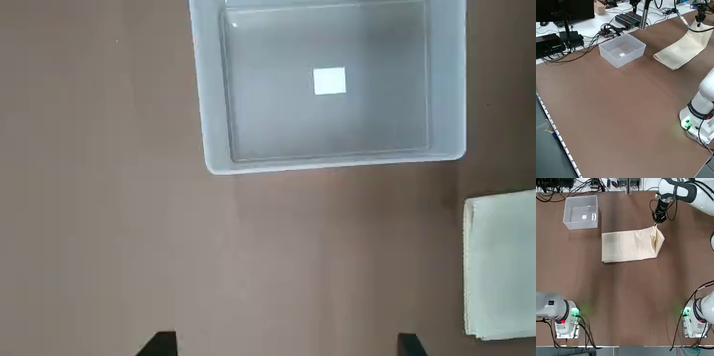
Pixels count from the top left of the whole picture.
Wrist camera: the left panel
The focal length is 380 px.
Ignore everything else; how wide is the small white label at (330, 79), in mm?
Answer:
46
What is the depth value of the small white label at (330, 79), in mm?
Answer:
542
